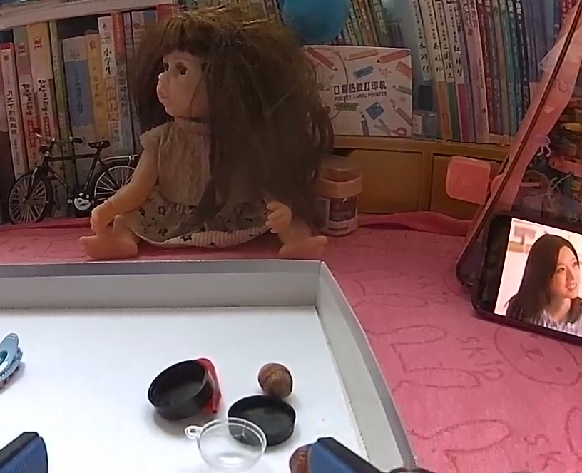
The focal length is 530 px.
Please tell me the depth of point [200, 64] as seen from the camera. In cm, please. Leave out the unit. 44
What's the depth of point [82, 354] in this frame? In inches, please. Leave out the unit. 12
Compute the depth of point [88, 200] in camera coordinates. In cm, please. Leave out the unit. 56
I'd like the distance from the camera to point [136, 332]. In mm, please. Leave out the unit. 330
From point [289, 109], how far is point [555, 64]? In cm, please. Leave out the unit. 22
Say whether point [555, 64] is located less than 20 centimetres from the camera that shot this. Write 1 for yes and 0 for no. 0
